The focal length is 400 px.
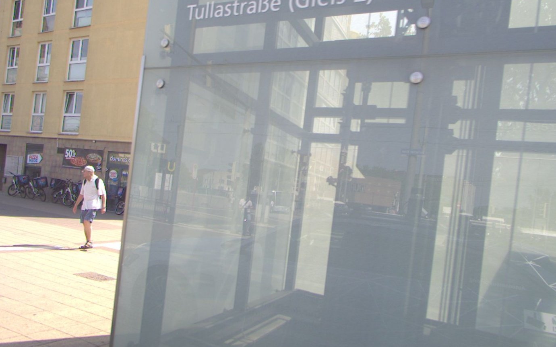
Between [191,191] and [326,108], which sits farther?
[191,191]

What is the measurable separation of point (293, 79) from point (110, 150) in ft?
62.0

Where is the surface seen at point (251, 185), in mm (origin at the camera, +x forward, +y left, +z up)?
(2196, 146, -68)

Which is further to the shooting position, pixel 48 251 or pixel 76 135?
pixel 76 135

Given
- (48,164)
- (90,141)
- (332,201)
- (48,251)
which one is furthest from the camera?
(48,164)

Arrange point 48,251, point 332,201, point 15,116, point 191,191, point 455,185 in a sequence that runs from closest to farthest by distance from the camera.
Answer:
point 455,185 < point 332,201 < point 191,191 < point 48,251 < point 15,116

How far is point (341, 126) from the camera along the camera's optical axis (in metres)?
2.03

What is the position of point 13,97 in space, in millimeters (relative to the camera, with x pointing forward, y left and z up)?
(22878, 15283, 4224)

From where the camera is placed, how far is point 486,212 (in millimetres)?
1733

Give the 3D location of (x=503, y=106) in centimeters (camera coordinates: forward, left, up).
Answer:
(174, -96, 27)

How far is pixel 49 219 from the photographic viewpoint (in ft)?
43.8

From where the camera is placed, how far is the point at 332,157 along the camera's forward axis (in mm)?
2033

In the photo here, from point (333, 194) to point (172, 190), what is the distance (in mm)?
993

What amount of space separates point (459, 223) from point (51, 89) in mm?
24078

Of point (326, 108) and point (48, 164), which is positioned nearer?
point (326, 108)

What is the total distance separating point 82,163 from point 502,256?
21.2m

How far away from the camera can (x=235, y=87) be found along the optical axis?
89.5 inches

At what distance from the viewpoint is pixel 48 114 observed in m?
21.4

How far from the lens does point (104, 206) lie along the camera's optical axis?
346 inches

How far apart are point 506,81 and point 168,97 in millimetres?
1782

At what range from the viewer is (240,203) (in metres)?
2.19

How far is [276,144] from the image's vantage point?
2144 millimetres

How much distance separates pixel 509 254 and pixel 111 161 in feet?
64.9
